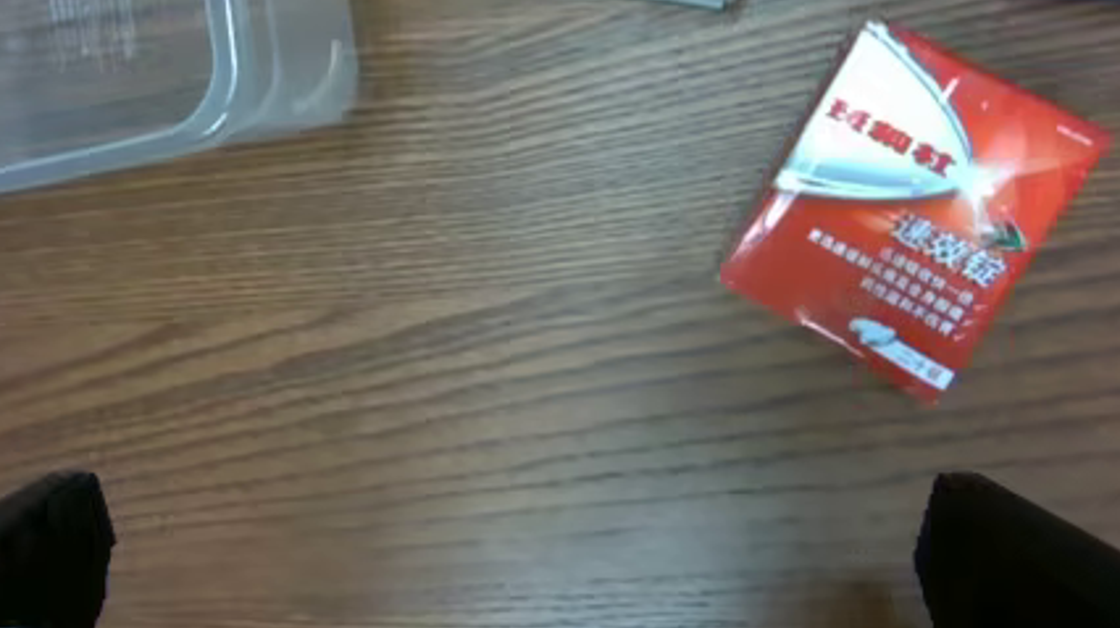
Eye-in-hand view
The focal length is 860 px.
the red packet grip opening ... 6.9 centimetres
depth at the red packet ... 23.4 centimetres
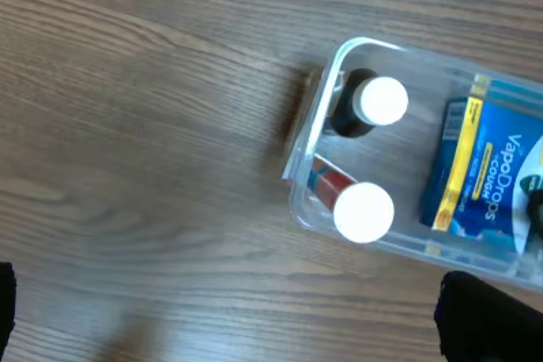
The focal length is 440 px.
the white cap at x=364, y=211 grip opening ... 3.4 centimetres
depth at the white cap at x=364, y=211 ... 24.7 centimetres
